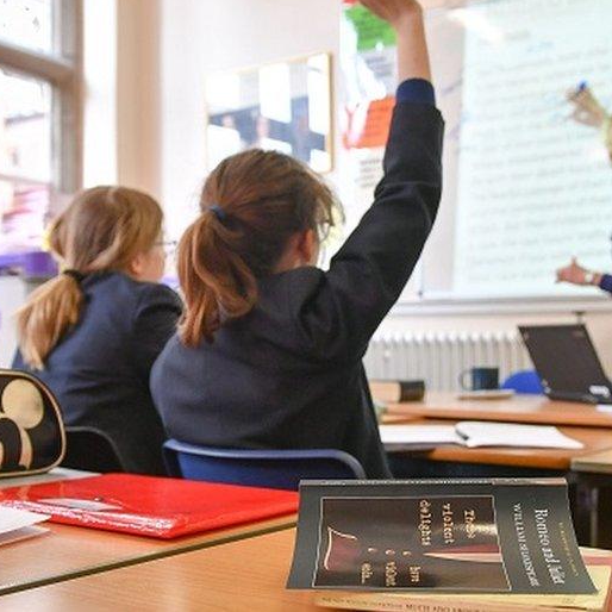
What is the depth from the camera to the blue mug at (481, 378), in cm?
299.0
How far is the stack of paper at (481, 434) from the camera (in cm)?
183.7
